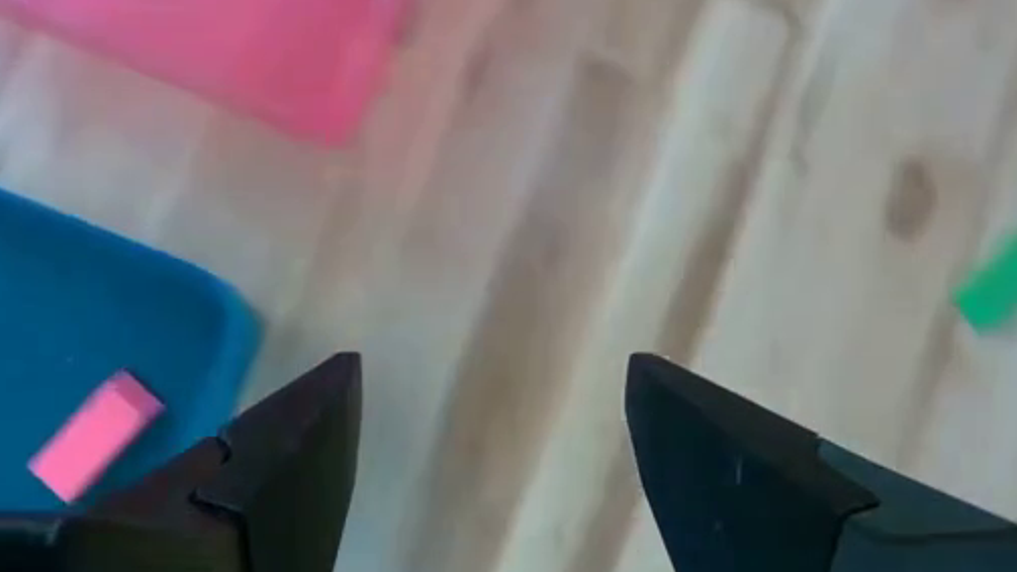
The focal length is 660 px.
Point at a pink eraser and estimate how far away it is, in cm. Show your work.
Position in the image: (94, 433)
Opposite edges: (49, 486), (142, 386)
Size in the image = √((142 - 49)² + (486 - 386)²) = 137 px
Actual size ≈ 5.1 cm
Distance = focal length × actual size / size in the image = 660 × 5.1 / 137 = 24.6 cm
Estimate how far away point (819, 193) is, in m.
0.277
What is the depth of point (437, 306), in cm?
27.0
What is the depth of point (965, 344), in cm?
27.0
